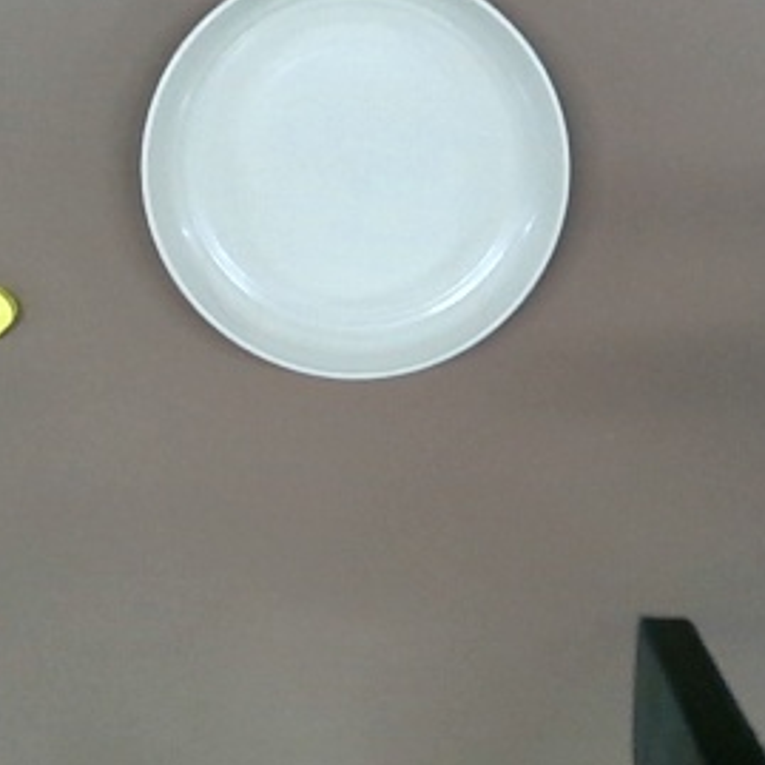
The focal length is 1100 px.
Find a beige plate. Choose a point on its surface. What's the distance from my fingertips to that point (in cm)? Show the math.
Where the fingertips would meet: at (321, 641), depth: about 16.4 cm
Beige plate: at (359, 166), depth: about 53.0 cm
Forward = object depth - fingertip depth = 53.0 - 16.4 = 36.6 cm
Right of the fingertips: about -0.6 cm
Down from the fingertips: about -9.5 cm
Straight-line distance = sqrt(forward^2 + right^2 + down^2) = sqrt(36.6^2 + (-0.6)^2 + (-9.5)^2) = 37.8 cm
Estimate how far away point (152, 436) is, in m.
0.57
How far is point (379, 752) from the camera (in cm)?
61.8
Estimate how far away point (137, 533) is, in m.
0.58
